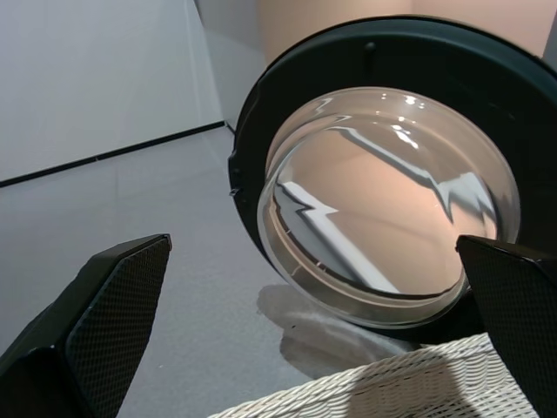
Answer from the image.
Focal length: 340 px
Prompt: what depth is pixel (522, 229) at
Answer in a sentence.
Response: The camera is separated from pixel (522, 229) by 0.318 metres.

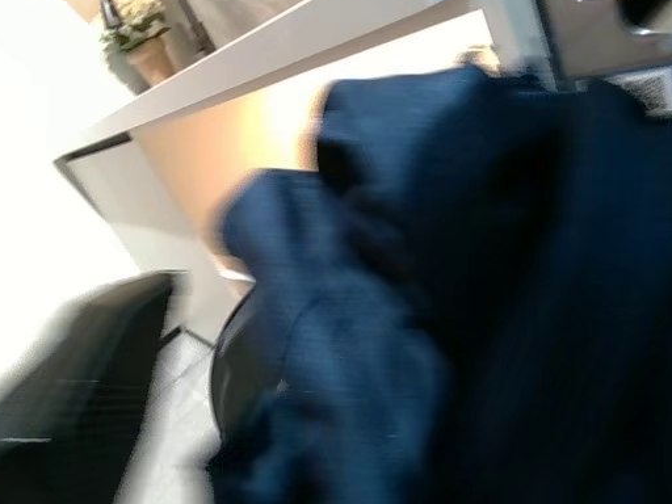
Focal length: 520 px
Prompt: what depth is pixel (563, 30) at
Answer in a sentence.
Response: The camera is separated from pixel (563, 30) by 0.316 metres.

